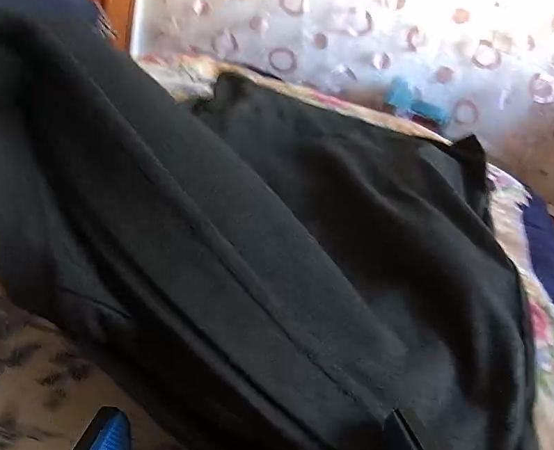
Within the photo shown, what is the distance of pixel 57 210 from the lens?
0.108 m

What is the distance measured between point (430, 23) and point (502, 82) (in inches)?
16.19

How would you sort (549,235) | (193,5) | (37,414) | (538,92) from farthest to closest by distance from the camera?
1. (193,5)
2. (538,92)
3. (549,235)
4. (37,414)

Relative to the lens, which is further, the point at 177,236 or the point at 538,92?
the point at 538,92

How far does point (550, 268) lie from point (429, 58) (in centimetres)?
126.0

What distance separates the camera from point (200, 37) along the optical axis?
7.057 feet

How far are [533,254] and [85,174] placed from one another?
1.116 m

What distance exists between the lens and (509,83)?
5.675 ft

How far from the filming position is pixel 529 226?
110.1 centimetres

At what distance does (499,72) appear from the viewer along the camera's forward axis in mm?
1732

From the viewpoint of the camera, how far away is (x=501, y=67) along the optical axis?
5.633 feet

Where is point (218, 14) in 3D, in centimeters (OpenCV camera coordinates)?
(-27.9, -110.0, 205.6)

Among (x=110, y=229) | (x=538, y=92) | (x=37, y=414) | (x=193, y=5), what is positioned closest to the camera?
(x=110, y=229)

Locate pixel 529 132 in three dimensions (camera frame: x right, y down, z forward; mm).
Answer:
(1171, -485, 1783)

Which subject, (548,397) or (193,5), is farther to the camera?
(193,5)

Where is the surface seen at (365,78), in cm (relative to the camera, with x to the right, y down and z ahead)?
(41.9, -71.6, 199.5)

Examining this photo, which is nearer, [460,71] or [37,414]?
[37,414]

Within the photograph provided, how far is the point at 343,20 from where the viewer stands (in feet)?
6.212

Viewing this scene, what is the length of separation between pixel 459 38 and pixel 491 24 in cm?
17.2

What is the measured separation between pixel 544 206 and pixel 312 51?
1.271m

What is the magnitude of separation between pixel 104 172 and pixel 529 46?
6.824 feet

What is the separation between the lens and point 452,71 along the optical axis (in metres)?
1.831

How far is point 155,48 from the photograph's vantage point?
89.24 inches
